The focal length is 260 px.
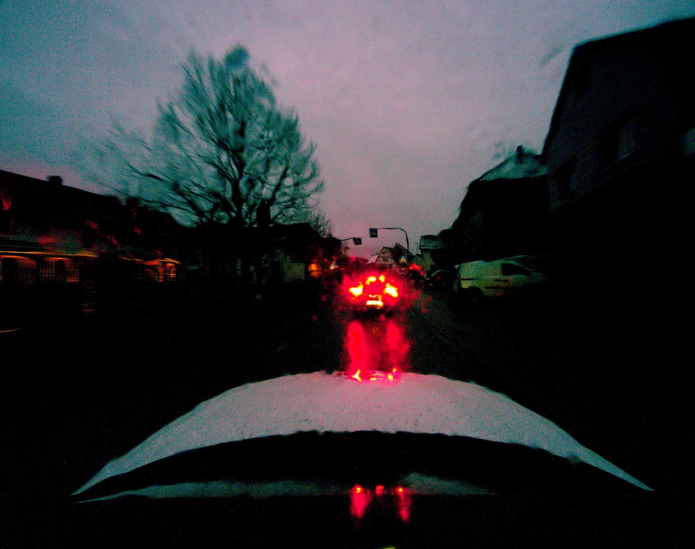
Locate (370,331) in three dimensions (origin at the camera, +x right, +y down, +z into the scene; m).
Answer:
(0.66, 2.09, 9.39)

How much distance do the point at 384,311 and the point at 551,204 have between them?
9716mm

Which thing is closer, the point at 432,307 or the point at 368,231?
the point at 432,307

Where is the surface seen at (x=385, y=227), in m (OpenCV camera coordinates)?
(3.54, -4.74, 27.43)

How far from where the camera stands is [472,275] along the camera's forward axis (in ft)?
36.6

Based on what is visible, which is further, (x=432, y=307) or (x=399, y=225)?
(x=399, y=225)

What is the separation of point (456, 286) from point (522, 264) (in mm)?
2726

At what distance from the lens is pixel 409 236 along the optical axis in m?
26.8

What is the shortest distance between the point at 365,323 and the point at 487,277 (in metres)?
5.76

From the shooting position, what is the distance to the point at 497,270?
11.0m

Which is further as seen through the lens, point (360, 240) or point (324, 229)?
point (360, 240)

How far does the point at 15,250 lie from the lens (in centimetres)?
670

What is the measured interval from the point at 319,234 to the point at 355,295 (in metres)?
19.6

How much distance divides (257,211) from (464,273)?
30.3 ft

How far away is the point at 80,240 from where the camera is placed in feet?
70.1

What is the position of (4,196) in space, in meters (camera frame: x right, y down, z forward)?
(-24.06, -5.24, 18.01)

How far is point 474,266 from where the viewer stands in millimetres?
11225

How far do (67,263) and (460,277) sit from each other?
13036mm

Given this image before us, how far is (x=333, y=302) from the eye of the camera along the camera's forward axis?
121ft

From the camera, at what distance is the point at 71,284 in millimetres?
7275

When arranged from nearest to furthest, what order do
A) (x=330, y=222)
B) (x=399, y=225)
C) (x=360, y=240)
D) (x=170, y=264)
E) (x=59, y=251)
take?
(x=59, y=251), (x=170, y=264), (x=399, y=225), (x=330, y=222), (x=360, y=240)

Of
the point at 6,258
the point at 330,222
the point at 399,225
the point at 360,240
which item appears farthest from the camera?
the point at 360,240

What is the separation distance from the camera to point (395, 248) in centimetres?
2733
